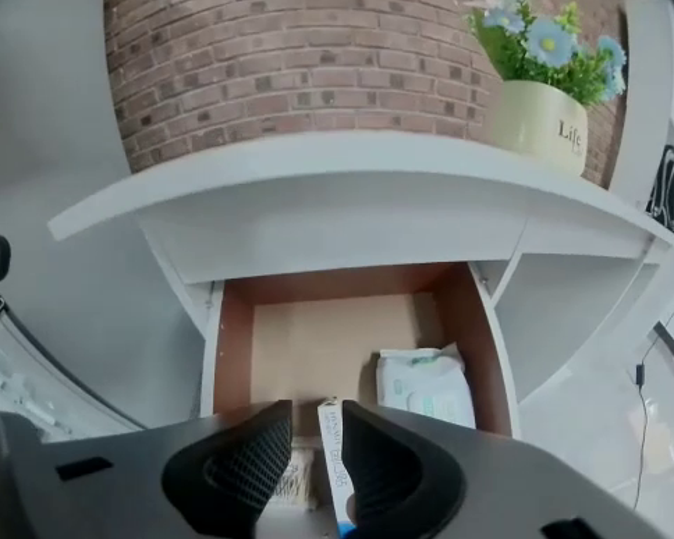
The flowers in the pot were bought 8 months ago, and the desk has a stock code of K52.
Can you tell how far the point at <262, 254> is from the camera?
approx. 14.0 cm
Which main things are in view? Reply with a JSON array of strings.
["white desk", "open drawer", "white soft pack", "slim white box", "flower pot", "blue flowers", "brick-patterned wall", "black gripper fingers", "cable"]
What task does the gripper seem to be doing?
It seems to be putting a slim white box into a drawer or taking it out.
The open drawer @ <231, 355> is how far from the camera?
approx. 18.9 cm
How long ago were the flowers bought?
8 months ago
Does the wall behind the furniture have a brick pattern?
Yes, the wall behind it has a brick pattern.
